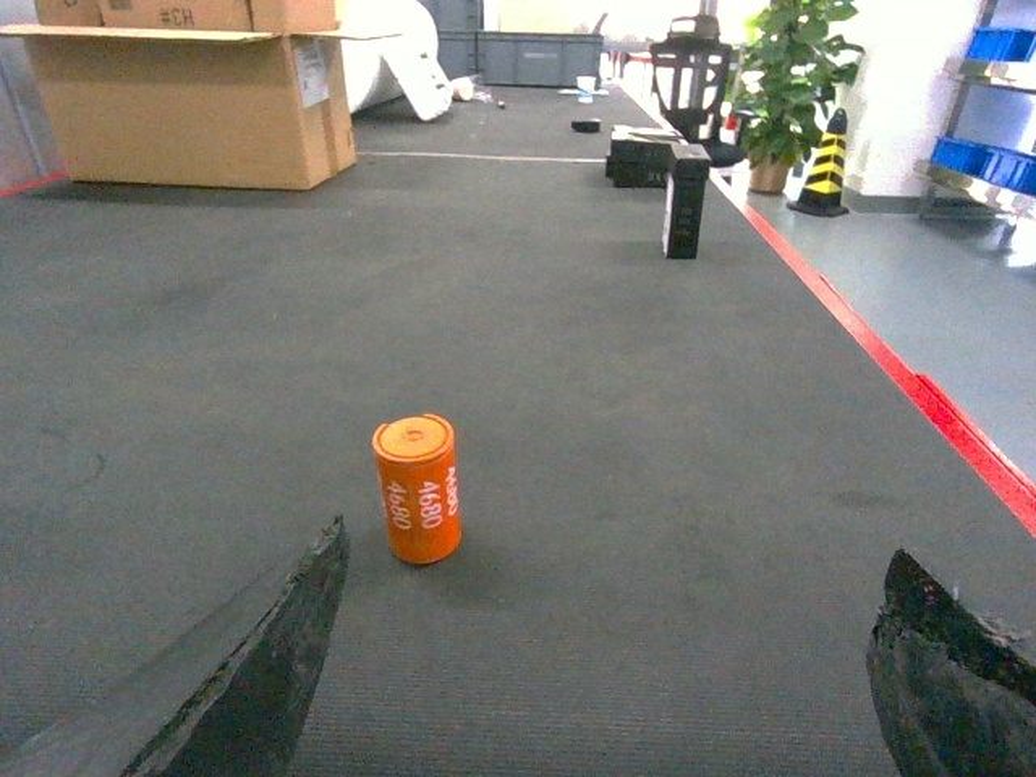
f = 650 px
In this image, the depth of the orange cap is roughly 14 inches.
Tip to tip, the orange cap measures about 4 inches.
